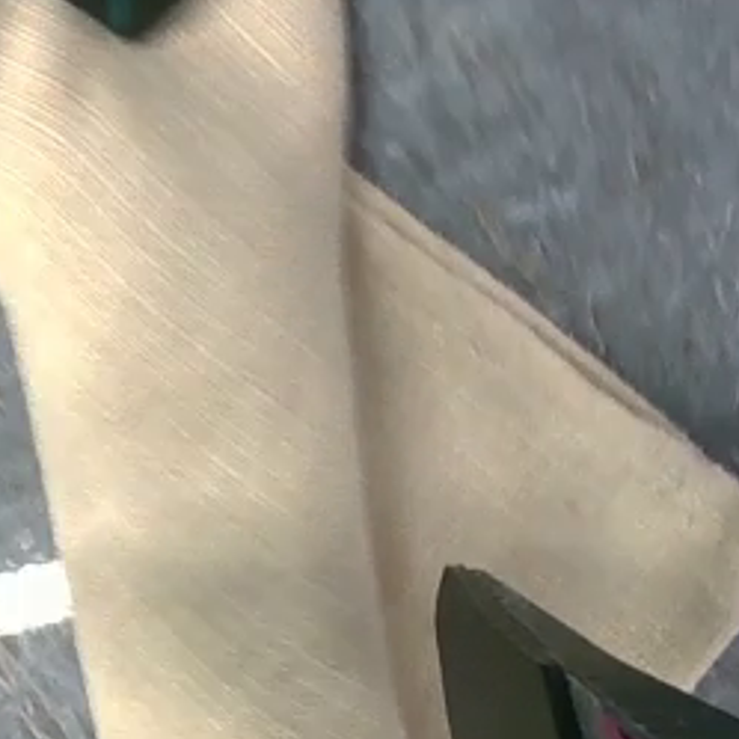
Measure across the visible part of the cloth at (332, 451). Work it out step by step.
True span ≈ 8.9 cm
Edges: (55, 523), (613, 380)
Span in pixels = √((613 − 55)² + (523 − 380)²) = 576 px
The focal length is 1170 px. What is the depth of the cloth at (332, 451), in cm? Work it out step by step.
Distance from the camera = focal length × true span ÷ span in pixels = 1170 × 8.9 ÷ 576 = 18.1 cm
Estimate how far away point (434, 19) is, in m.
0.174
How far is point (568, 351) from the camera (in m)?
0.180
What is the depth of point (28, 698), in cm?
21.7
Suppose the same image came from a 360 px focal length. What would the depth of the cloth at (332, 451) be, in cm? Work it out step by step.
Distance from the camera = focal length × true span ÷ span in pixels = 360 × 8.9 ÷ 576 = 5.6 cm
